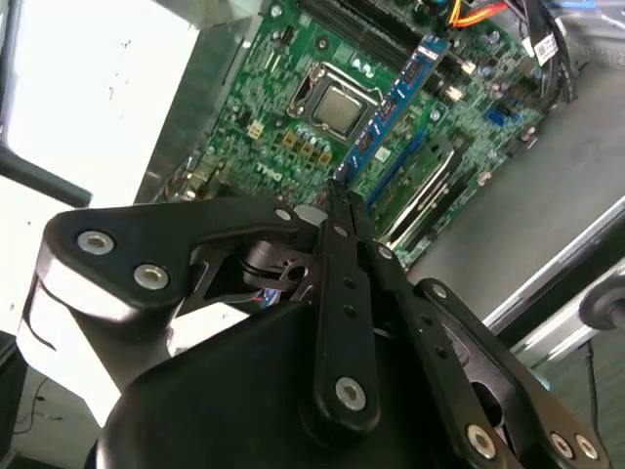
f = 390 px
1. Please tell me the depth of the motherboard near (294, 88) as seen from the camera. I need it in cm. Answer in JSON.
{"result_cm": 33.0}
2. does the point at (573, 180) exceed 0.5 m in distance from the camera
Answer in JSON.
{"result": false}
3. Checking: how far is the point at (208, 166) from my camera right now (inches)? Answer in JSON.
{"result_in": 14.5}
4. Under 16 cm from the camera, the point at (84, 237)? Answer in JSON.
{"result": true}
